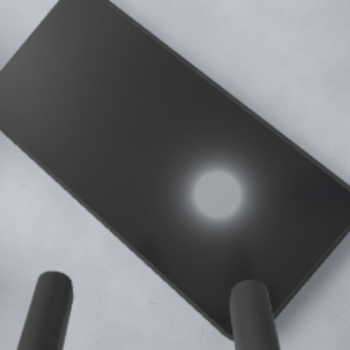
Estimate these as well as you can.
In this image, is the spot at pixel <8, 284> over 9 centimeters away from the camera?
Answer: Yes.
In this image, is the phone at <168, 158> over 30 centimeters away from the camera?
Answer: No.
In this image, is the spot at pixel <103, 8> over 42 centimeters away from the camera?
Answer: No.
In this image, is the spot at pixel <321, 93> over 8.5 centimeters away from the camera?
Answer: Yes.
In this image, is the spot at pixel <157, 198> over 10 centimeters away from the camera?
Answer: Yes.
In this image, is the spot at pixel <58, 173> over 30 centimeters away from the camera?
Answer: No.
